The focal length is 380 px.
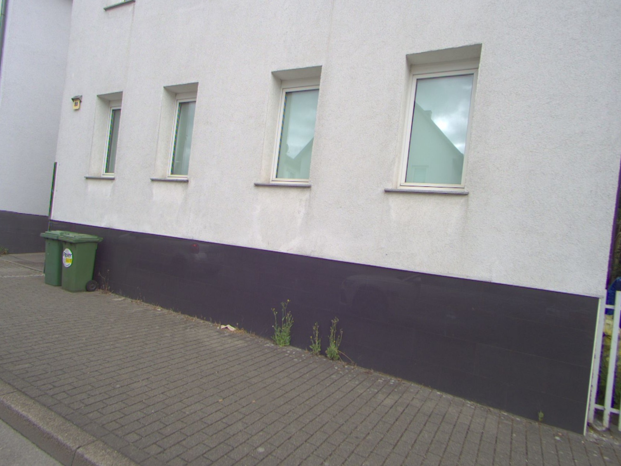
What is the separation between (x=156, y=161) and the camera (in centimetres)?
623

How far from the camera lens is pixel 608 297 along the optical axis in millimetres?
3419

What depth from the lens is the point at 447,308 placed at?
3955mm

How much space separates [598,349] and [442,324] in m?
1.29

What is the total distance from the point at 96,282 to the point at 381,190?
5245mm

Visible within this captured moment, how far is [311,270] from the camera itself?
15.4ft

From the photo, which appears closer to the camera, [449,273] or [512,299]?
[512,299]

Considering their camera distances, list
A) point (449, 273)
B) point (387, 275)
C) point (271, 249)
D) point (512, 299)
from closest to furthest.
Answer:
point (512, 299) → point (449, 273) → point (387, 275) → point (271, 249)

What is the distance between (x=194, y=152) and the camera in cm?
579

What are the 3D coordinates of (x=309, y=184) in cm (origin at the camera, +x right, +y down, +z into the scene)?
(-2, -61, 497)

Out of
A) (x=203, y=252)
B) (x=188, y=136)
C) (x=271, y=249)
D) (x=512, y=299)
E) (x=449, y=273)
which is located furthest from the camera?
(x=188, y=136)

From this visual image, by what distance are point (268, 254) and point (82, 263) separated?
347 centimetres

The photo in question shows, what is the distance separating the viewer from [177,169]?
656 cm

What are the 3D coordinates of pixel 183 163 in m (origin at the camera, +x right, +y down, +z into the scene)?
(-2.24, -1.17, 6.65)

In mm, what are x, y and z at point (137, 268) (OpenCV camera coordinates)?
(-2840, 557, 6182)

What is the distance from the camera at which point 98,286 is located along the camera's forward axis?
6566 mm

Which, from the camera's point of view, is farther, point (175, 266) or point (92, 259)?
point (92, 259)

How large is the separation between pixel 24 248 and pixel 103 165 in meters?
4.55

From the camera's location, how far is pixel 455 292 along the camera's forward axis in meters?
3.93

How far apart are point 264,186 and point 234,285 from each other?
4.53 feet

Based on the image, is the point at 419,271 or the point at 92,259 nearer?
the point at 419,271

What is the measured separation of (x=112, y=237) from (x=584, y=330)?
668 centimetres

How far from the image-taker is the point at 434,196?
4.14m
